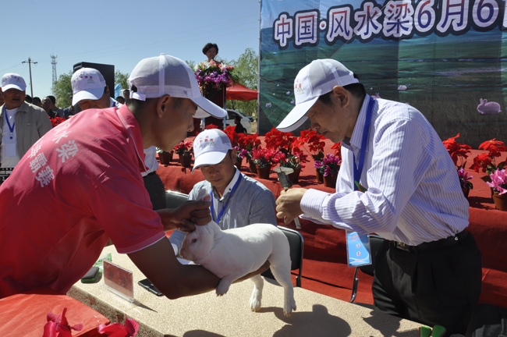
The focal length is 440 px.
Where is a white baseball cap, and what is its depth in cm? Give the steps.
Pixel: (170, 83)
Edge pixels: (134, 68), (226, 111)
Size in pixels = √((226 - 134)² + (111 - 68)²) = 102 px
True size ≈ 26.1 cm
Distance from the camera = focal length · true size / size in pixels = 440 · 26.1 / 102 = 112.6 cm
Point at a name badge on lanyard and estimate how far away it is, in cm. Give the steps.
Pixel: (355, 237)
Edge pixels: (356, 265), (370, 97)
Size in pixels = √((370 - 356)² + (265 - 97)²) = 169 px
True size ≈ 59.7 cm
Distance from the camera = focal length · true size / size in pixels = 440 · 59.7 / 169 = 155.4 cm
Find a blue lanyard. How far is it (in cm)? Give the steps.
Pixel: (363, 145)
Edge pixels: (354, 189), (372, 97)
Size in pixels = √((372 - 354)² + (189 - 97)²) = 94 px
True size ≈ 29.9 cm
Distance from the camera = focal length · true size / size in pixels = 440 · 29.9 / 94 = 140.0 cm
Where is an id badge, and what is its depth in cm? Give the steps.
Pixel: (358, 249)
Edge pixels: (356, 232), (360, 265)
Size in pixels = √((360 - 356)² + (265 - 232)²) = 33 px
True size ≈ 12.0 cm
Distance from the camera = focal length · true size / size in pixels = 440 · 12.0 / 33 = 160.0 cm
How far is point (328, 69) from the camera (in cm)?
129.1
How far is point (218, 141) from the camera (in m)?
1.955
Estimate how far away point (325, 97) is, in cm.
130.3
